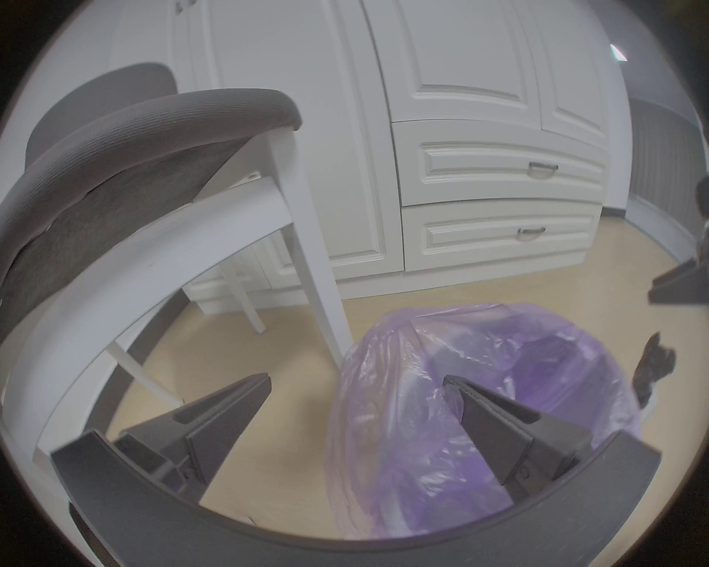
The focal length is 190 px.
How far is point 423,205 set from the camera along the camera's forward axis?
412mm

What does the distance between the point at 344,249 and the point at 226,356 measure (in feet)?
1.526

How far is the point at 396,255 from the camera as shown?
49.4 cm

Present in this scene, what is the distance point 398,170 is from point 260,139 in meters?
0.340

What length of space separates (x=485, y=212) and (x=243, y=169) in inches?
20.30

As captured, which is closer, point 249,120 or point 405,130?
point 249,120

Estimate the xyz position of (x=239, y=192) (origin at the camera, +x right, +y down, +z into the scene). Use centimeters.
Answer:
(-7.1, -5.7, 10.1)

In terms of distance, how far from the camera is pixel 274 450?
27.0cm

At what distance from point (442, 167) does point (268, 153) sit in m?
0.388

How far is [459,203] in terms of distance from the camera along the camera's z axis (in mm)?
403

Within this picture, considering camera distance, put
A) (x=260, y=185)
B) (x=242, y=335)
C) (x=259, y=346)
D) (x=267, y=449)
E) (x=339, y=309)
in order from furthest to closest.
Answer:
(x=242, y=335)
(x=259, y=346)
(x=267, y=449)
(x=339, y=309)
(x=260, y=185)

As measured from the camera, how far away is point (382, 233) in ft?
1.511

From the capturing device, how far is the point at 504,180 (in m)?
0.352

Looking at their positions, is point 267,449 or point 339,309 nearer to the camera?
point 339,309

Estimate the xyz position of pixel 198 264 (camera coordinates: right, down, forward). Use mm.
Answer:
(-88, -11, 90)

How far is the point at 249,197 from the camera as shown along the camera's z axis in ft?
0.353

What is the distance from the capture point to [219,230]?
0.314 feet

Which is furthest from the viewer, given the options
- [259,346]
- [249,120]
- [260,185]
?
[259,346]

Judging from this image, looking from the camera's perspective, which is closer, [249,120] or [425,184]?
[249,120]

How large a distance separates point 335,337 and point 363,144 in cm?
37.1

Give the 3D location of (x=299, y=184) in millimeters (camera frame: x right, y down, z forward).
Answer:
(-41, -75, 131)

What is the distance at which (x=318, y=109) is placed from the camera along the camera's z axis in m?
0.297

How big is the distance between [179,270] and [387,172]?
40.7 centimetres
